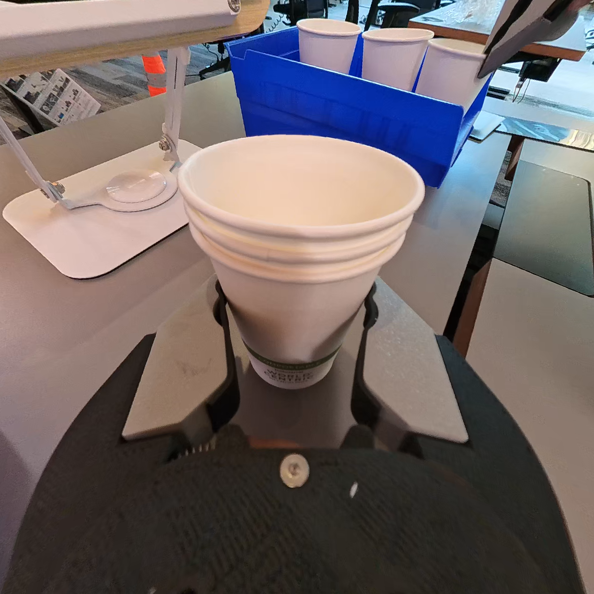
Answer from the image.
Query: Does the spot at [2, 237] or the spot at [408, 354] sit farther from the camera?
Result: the spot at [2, 237]
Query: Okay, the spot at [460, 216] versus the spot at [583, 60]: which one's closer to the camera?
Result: the spot at [460, 216]
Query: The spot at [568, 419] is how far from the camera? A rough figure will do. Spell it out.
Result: seven inches
